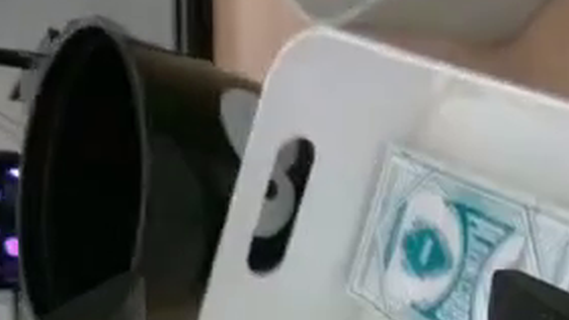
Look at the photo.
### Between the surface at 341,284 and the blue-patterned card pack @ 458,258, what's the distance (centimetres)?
Roughly 4.7 centimetres.

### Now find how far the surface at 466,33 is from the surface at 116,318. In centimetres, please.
Roughly 18.6 centimetres in a straight line.

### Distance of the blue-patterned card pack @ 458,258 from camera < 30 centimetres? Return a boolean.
True

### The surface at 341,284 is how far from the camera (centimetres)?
I'd say 26.4 centimetres.

